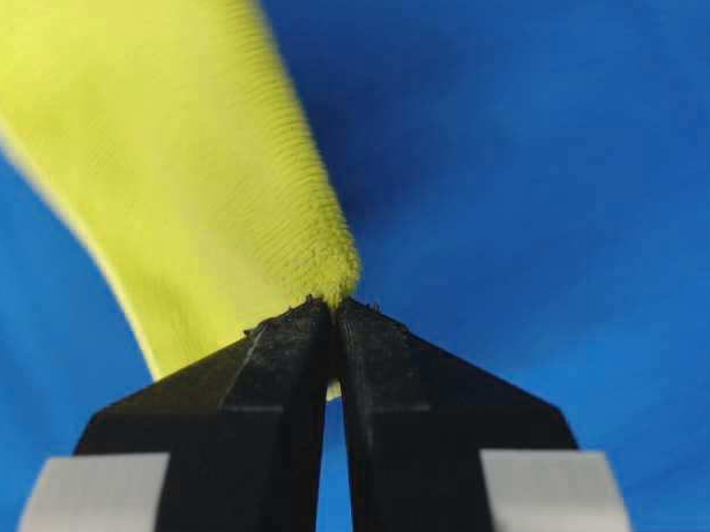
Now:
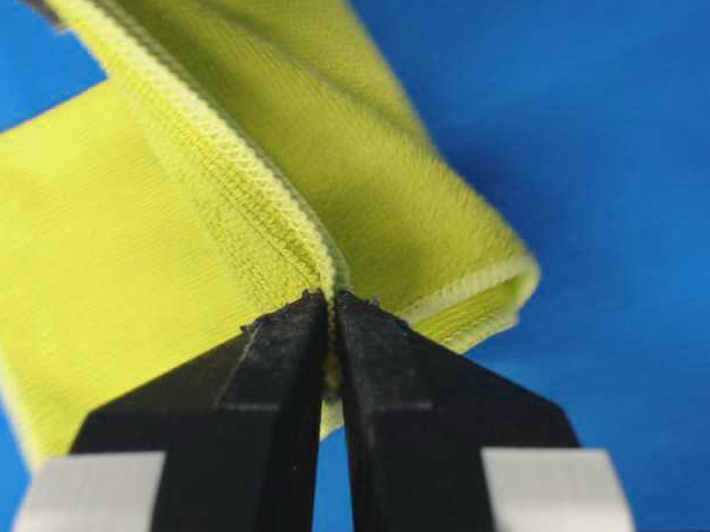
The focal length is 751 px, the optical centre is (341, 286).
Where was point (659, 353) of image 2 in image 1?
[469, 238]
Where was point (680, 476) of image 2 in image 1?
[489, 335]
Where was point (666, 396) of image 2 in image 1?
[476, 272]
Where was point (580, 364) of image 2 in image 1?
[407, 250]
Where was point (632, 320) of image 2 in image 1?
[447, 213]
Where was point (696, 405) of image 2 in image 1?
[500, 278]
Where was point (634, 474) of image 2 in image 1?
[453, 337]
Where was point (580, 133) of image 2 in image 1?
[400, 65]
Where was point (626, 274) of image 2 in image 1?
[441, 176]
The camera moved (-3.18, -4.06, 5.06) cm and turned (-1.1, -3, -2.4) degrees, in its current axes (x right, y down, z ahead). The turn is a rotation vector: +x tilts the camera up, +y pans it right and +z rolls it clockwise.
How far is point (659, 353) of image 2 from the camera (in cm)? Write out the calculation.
In image 1: (469, 238)
Lens distortion: small
Without the rotation = (469, 238) rotated by (1.1, 3, 2.4) degrees = (512, 229)
Disparity in x = 512 - 659 = -147 px
Pixels from centre = 512 - 341 = 171 px
Depth = (focal length * move right - pixels from centre * move ahead) / disparity = (751 * (-3.18) - 171 * 5.06) / (-147) = (-2388.18 - 865.26) / (-147) = -3253.44 / (-147) = 22.1 cm
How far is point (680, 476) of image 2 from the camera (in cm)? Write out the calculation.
In image 1: (489, 335)
Lens distortion: small
Without the rotation = (489, 335) rotated by (1.1, 3, 2.4) degrees = (528, 328)
Disparity in x = 528 - 680 = -152 px
Pixels from centre = 528 - 341 = 187 px
Depth = (focal length * move right - pixels from centre * move ahead) / disparity = (751 * (-3.18) - 187 * 5.06) / (-152) = (-2388.18 - 946.22) / (-152) = -3334.4 / (-152) = 21.9 cm
